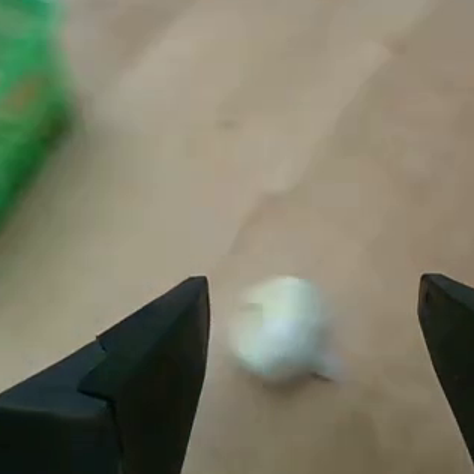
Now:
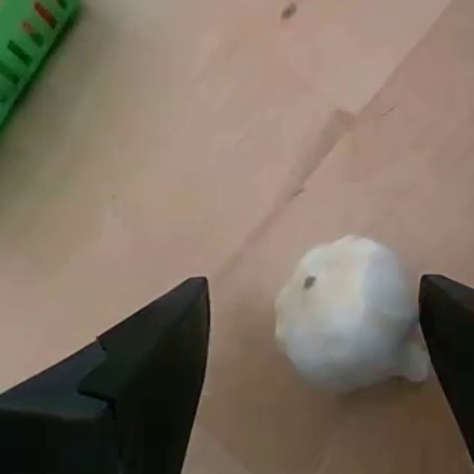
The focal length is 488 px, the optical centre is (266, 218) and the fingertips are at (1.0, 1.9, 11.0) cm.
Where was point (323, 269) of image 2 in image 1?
[264, 298]
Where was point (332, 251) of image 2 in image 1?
[269, 286]
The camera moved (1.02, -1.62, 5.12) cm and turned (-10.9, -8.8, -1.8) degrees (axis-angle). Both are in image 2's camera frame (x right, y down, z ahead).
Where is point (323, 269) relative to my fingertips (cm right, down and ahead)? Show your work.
Match in image 1: (264, 298)
Lens distortion: small
With the camera's turn undone = (264, 298) rotated by (10.9, 8.8, 1.8) degrees = (338, 206)
Shift in y = 206 - 269 = -63 px
Pixels from centre = 206 - 218 = -12 px
Depth = (focal length * move down - pixels from centre * move ahead) / shift = (488 * (-1.62) - (-12) * 5.12) / (-63) = (-790.56 - (-61.44)) / (-63) = -729.12 / (-63) = 11.6 cm
Right of the camera = (x - centre x) * depth / focal length = (323 - 266) * 11.6 / 488 = 1.4 cm
Down from the camera = (y - centre y) * depth / focal length = (269 - 218) * 11.6 / 488 = 1.2 cm
Offset = (right, down, depth) - fingertips = (1.4, 1.2, 11.6) - (1.0, 1.9, 11.0) = (0.4, -0.7, 0.6) cm
Between the fingers? maybe
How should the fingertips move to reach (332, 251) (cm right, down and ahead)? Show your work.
Match in image 1: (269, 286)
Lens distortion: small
With the camera's turn undone = (269, 286) rotated by (10.9, 8.8, 1.8) degrees = (344, 194)
Shift in y = 194 - 251 = -57 px
Pixels from centre = 194 - 218 = -24 px
Depth = (focal length * move down - pixels from centre * move ahead) / shift = (488 * (-1.62) - (-24) * 5.12) / (-57) = (-790.56 - (-122.88)) / (-57) = -667.68 / (-57) = 11.7 cm
Right of the camera = (x - centre x) * depth / focal length = (332 - 266) * 11.7 / 488 = 1.6 cm
Down from the camera = (y - centre y) * depth / focal length = (251 - 218) * 11.7 / 488 = 0.8 cm
Offset = (right, down, depth) - fingertips = (1.6, 0.8, 11.7) - (1.0, 1.9, 11.0) = (0.6, -1.1, 0.7) cm
Between the fingers? maybe
